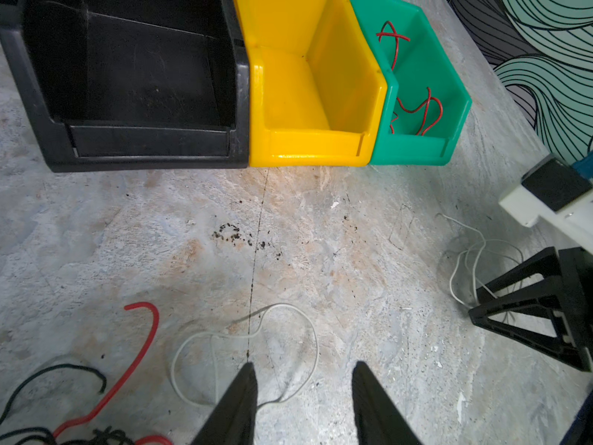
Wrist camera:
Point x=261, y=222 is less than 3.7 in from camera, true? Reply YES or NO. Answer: NO.
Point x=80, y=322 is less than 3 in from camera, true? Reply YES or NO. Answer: NO.
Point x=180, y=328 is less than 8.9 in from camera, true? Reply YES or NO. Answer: YES.
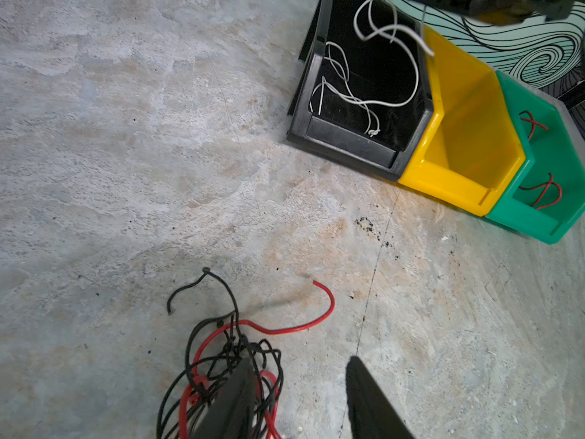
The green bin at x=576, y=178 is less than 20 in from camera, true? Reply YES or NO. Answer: YES.
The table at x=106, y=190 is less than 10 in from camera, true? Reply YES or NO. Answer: YES.
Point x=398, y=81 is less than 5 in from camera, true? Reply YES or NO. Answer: NO.
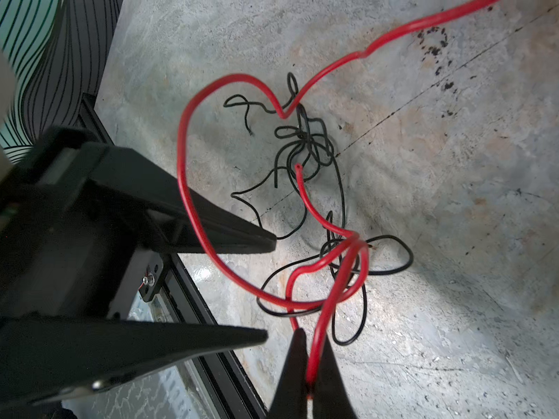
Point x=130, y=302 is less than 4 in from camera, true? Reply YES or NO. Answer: NO.
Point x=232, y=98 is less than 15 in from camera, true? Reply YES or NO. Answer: YES.
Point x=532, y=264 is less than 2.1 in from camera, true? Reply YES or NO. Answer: NO.
